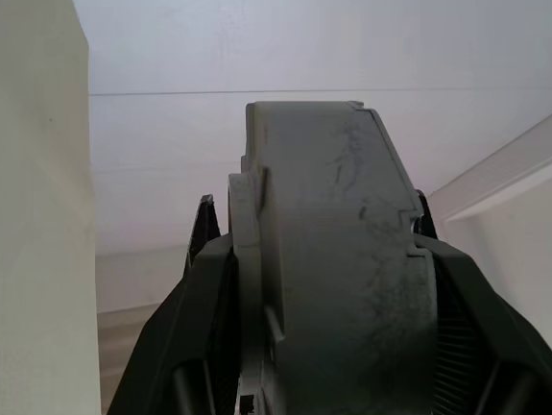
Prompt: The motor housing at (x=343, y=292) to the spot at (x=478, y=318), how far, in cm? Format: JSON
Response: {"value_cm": 2.4}

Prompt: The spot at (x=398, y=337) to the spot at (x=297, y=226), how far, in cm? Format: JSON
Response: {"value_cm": 2.8}

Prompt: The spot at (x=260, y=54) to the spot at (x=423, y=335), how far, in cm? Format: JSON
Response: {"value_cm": 49.8}

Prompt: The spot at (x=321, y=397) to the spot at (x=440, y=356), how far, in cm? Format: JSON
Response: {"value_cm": 2.4}

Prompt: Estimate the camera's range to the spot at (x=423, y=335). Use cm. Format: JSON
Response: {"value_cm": 6.9}

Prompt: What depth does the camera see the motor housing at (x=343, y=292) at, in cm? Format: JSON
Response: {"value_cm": 7.1}

